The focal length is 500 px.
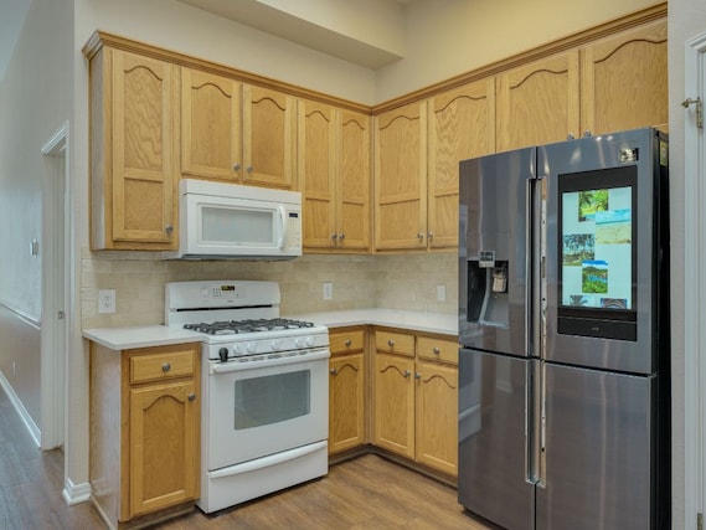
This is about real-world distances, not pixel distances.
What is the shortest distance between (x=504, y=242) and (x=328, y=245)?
143 cm

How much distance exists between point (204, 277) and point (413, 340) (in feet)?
4.41

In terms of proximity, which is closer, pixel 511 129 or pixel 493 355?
pixel 493 355

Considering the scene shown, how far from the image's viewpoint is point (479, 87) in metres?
2.91

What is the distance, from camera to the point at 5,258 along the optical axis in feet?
17.3

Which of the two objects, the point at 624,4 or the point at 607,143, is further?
the point at 624,4

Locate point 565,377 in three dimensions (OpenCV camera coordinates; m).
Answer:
(0.88, 0.47, 2.05)

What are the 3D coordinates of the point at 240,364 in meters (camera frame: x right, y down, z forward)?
(-0.57, 0.50, 2.54)

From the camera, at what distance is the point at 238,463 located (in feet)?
8.46

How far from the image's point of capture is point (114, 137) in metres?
2.57

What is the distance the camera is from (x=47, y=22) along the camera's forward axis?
322cm

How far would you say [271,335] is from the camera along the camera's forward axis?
2.68m

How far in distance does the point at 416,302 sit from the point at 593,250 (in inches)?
72.1

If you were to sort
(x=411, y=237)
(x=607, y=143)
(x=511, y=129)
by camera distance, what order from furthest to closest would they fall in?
(x=411, y=237)
(x=511, y=129)
(x=607, y=143)

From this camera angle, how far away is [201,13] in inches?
122

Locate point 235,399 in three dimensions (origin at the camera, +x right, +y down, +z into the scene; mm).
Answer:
(-596, 678, 2561)

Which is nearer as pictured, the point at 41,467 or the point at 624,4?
the point at 624,4

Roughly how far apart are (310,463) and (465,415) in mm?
984

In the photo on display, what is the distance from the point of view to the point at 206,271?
314 centimetres

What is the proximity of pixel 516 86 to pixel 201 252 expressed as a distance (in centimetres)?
194

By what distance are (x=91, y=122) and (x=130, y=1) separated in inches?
28.9

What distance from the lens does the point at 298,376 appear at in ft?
9.21

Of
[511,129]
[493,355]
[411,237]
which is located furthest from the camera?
[411,237]
